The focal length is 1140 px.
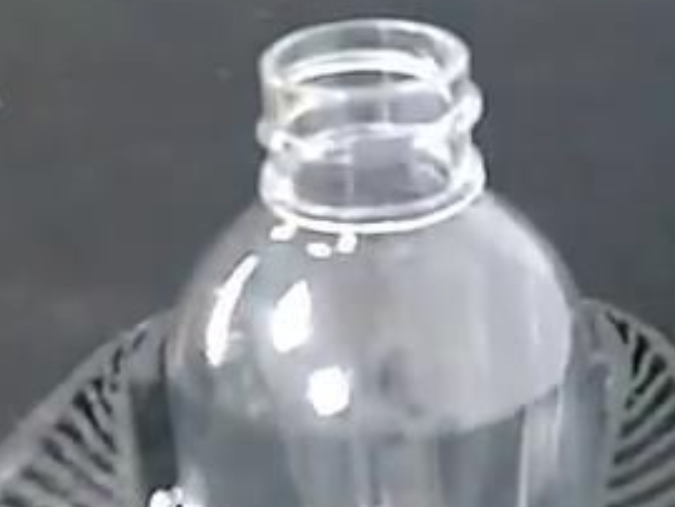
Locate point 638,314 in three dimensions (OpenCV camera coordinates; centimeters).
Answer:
(7.3, 1.5, 27.6)

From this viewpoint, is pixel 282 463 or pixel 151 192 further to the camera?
pixel 151 192

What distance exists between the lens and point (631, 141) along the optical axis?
0.298 metres

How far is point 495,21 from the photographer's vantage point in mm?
323

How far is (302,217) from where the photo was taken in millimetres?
111

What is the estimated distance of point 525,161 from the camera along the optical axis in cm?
30.0

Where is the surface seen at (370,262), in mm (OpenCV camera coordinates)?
(3, 1, 109)

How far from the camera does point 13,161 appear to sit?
1.062ft

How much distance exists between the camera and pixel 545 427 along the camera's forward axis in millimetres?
112

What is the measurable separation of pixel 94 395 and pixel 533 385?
42 mm

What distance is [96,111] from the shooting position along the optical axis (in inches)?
12.91

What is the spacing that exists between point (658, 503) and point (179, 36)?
266 millimetres

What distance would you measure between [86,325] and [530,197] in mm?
118

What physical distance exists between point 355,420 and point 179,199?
0.685ft

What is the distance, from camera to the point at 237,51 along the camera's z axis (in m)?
0.331

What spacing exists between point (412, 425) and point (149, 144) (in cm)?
22.5

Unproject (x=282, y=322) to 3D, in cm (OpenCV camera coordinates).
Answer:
(-0.5, 0.7, 11.1)

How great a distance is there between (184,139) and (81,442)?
0.718ft

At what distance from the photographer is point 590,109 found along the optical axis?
0.999 ft
